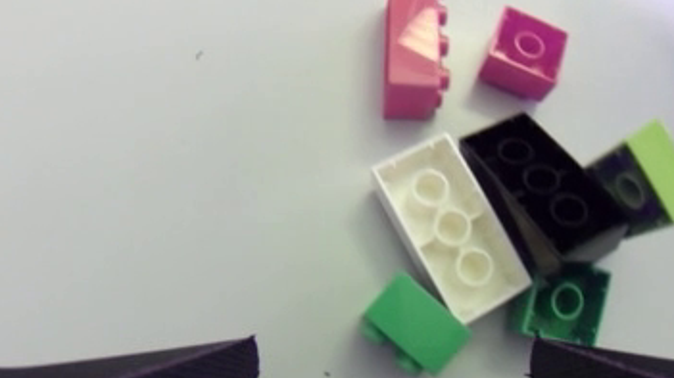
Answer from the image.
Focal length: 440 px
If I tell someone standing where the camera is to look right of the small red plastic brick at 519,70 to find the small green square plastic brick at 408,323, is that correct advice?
no
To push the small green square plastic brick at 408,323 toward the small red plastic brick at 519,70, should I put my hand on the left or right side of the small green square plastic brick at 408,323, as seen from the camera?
left
